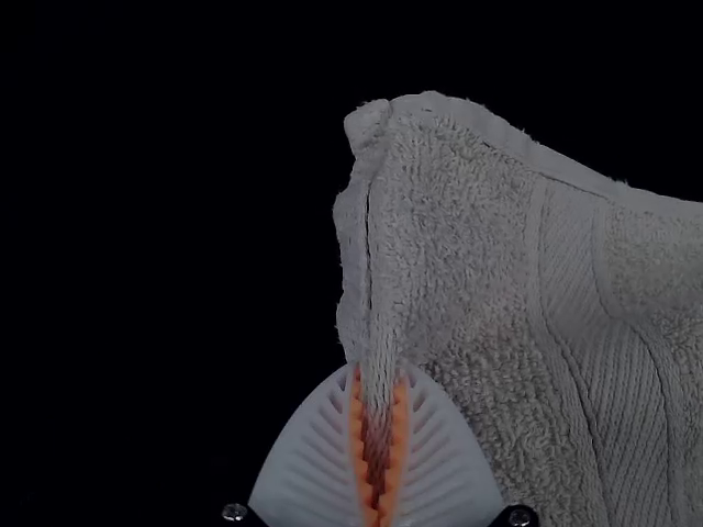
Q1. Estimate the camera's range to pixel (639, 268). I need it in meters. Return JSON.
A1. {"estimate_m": 0.165}

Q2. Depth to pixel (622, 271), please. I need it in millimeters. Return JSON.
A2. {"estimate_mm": 165}

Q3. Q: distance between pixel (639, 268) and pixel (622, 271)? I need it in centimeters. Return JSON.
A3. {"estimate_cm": 0.6}

